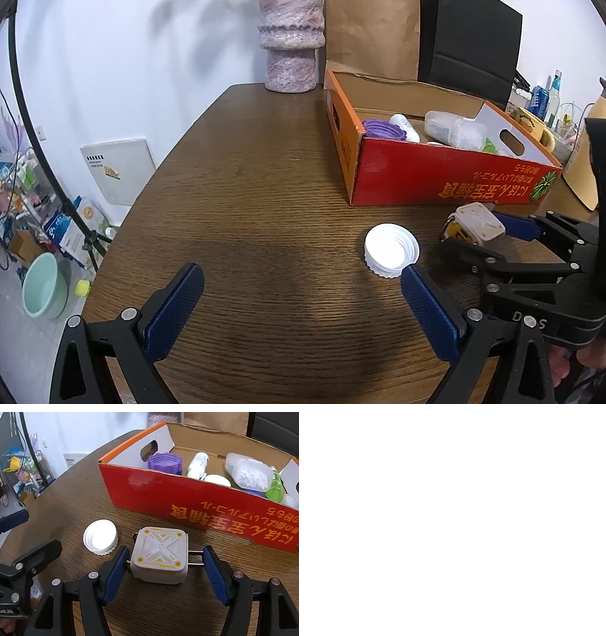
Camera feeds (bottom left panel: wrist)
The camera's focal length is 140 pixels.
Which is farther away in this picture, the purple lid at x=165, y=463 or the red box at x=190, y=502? the purple lid
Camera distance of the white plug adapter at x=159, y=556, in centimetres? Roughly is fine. 10 cm
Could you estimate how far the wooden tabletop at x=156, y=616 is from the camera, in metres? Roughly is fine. 0.09 m
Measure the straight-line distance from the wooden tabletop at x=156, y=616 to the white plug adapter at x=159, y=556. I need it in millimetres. 59 mm
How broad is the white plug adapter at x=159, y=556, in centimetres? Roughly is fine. 4 cm
